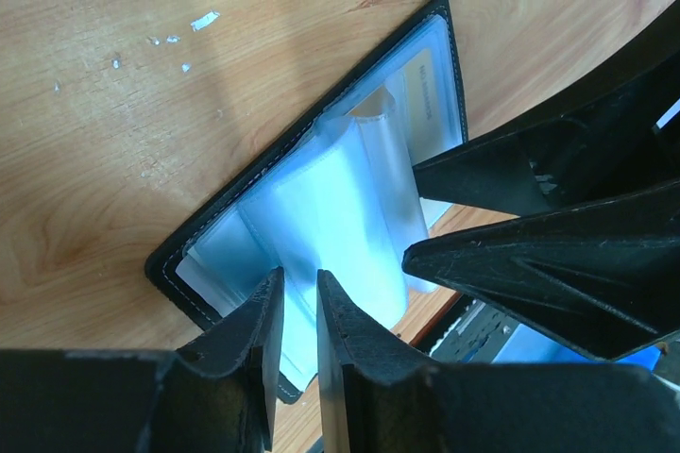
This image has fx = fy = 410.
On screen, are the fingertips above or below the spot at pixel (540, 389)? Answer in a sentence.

The fingertips appear above the spot at pixel (540, 389) in the photo.

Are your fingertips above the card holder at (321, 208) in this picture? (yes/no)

No.

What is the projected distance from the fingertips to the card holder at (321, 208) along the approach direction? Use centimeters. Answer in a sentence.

Counting only the direction the gripper points, the card holder at (321, 208) is ahead of the jaw tips by 1.5 centimeters.

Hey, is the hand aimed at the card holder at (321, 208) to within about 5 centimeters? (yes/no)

Yes.

